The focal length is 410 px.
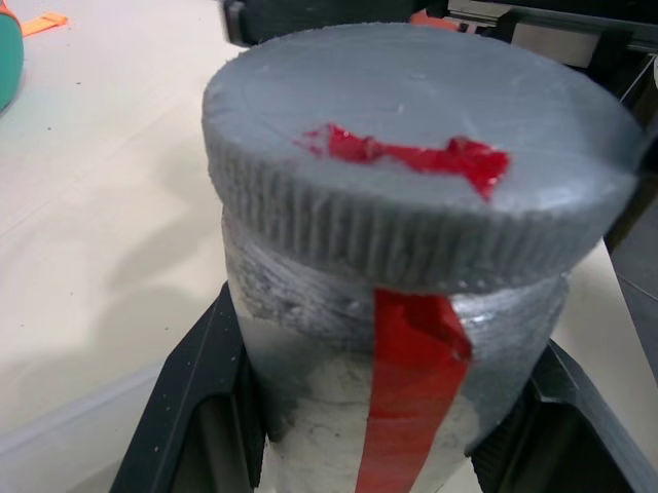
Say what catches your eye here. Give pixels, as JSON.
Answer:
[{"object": "jar", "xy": [401, 410]}]

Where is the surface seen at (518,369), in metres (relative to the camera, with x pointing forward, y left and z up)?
(0.057, -0.027, -0.017)

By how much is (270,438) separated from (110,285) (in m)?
0.18

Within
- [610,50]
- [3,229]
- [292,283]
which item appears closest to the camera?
[292,283]

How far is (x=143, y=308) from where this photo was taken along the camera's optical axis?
0.696 ft

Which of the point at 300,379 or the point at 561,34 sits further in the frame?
the point at 561,34

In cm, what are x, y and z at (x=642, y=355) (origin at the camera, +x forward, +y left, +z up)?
(22.8, -17.8, -6.2)

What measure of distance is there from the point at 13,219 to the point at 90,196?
45mm

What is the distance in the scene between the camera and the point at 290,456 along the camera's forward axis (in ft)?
0.23

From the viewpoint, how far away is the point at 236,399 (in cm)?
6.0

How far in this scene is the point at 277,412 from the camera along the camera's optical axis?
0.212ft

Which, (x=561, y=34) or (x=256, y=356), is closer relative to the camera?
(x=256, y=356)

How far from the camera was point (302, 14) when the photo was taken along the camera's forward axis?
0.07 metres

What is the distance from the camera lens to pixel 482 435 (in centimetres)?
6.3

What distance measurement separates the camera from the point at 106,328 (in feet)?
0.66

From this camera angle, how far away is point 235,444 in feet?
0.20

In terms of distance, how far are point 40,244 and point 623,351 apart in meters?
0.34

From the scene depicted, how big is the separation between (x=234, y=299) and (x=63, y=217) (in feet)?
0.81
